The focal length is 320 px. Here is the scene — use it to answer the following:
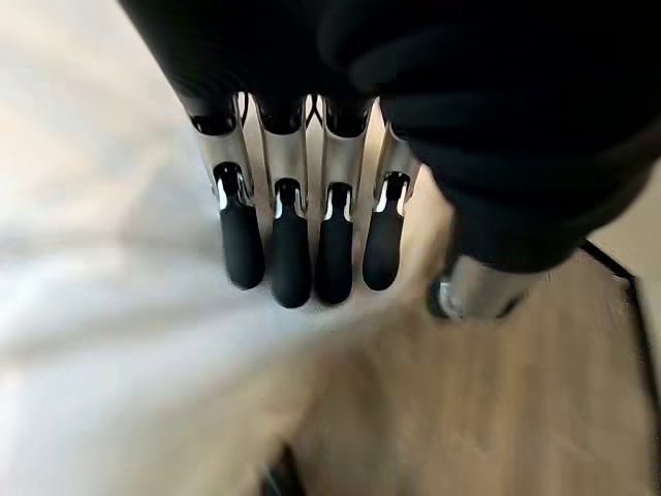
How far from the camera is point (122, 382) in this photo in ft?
0.383

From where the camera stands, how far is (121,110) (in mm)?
145

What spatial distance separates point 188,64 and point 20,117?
10.3 cm

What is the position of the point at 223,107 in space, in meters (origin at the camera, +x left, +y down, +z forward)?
(0.037, -0.051, 0.105)

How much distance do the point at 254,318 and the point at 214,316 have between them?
1.6cm

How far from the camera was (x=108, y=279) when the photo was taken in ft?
0.405

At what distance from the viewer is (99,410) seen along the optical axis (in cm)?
11.2

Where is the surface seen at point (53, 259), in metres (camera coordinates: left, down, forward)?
(0.103, -0.002, 0.117)

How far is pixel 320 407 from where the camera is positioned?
0.159 meters

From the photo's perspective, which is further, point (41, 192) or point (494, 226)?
point (41, 192)

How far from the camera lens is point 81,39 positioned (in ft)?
0.480

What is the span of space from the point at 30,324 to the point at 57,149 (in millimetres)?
70

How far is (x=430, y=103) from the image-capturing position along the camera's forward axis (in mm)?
56

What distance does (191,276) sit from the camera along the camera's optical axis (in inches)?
5.31

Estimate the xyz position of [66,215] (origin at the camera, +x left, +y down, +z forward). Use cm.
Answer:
(10.3, -1.9, 12.3)

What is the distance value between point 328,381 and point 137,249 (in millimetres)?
105

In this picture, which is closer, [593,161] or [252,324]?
[593,161]

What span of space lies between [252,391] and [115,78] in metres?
0.155

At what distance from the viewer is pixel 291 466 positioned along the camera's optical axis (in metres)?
0.140

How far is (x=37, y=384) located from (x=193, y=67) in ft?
0.366

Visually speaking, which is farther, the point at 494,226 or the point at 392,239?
the point at 392,239
